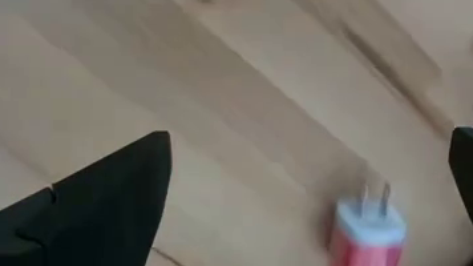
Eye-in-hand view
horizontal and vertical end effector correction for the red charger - right: 28 millimeters, down: 77 millimeters
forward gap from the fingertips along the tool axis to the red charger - 62 millimeters
